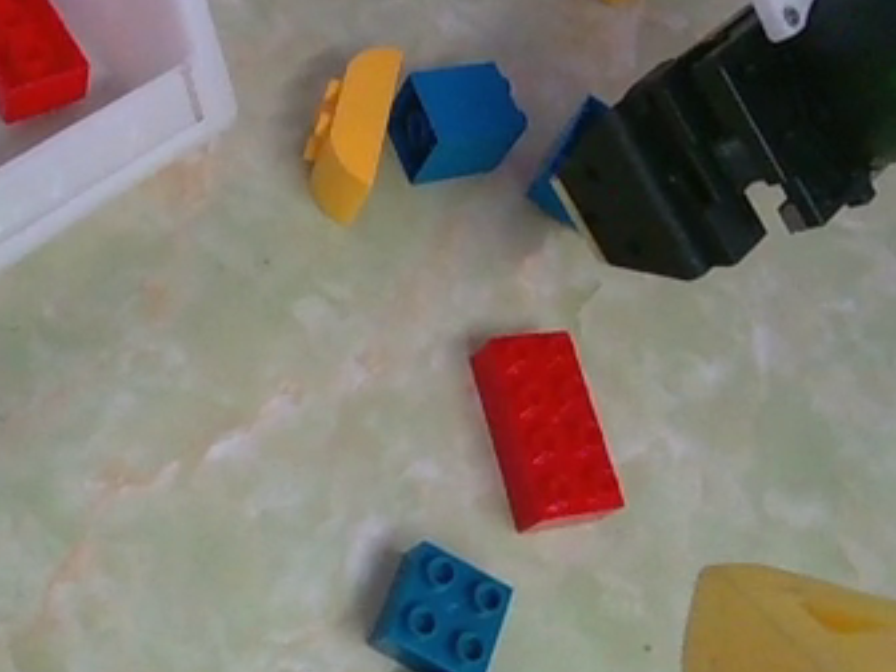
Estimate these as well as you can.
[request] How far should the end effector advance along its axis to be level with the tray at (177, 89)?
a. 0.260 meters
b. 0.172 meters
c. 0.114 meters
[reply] a
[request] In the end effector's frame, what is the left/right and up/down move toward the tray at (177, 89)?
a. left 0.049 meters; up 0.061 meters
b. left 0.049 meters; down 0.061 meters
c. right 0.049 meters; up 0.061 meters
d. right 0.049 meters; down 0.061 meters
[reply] b
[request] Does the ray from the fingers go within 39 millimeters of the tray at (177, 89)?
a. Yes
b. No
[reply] b
